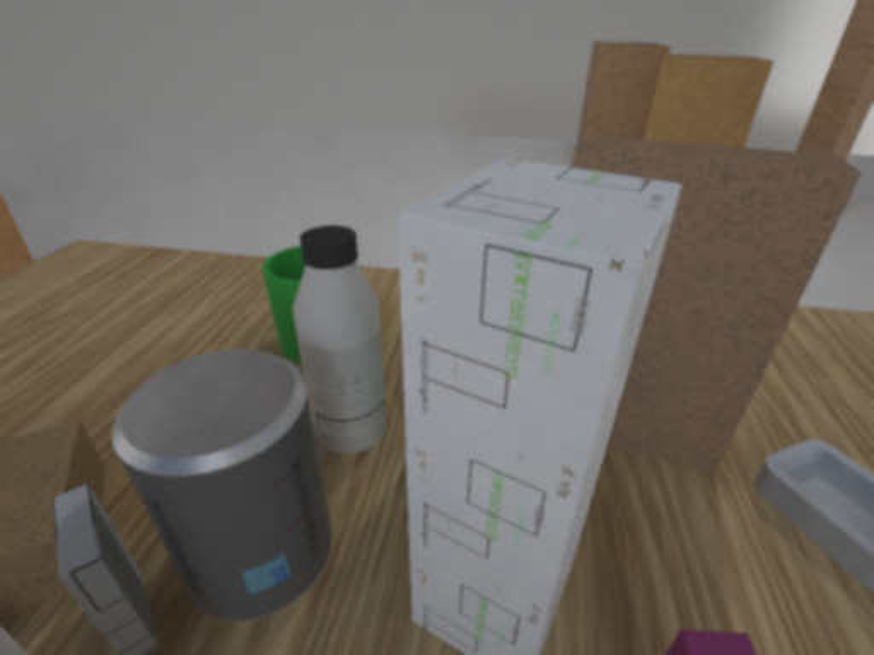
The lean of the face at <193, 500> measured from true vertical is 0°.
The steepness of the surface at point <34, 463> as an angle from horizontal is 0°.
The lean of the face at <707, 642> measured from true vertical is 89°.
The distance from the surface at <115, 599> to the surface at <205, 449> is 8.3 cm.
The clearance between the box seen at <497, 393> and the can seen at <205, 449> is 5.1 cm.
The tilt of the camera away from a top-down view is 57°.
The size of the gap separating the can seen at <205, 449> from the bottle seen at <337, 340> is 3.8 cm.
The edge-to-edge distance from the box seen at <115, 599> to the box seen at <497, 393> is 11.6 cm.
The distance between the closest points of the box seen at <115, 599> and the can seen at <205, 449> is 1.7 cm.
